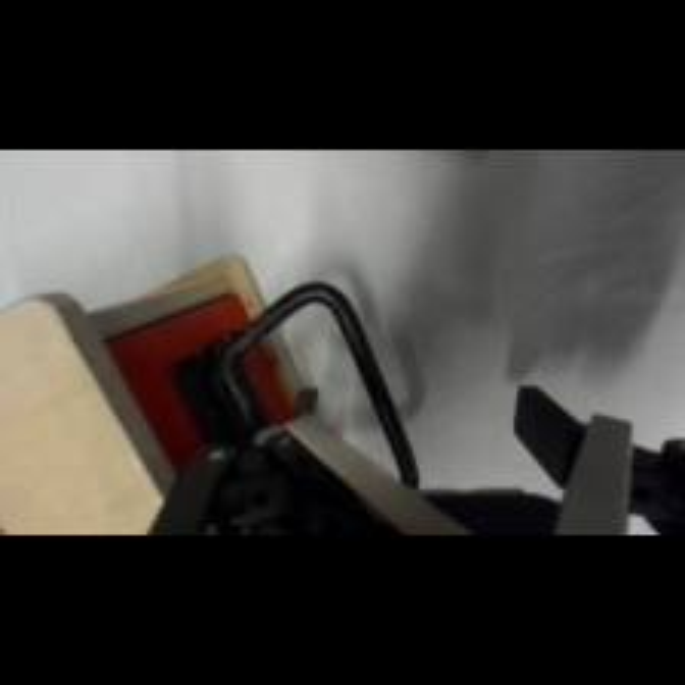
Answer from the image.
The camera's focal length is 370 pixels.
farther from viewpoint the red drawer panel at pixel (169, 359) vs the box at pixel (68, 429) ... red drawer panel
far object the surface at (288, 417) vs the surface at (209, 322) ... surface at (288, 417)
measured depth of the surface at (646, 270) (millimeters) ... 153
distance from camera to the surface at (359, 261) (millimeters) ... 178
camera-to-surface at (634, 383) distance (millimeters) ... 168
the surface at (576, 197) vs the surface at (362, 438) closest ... surface at (576, 197)
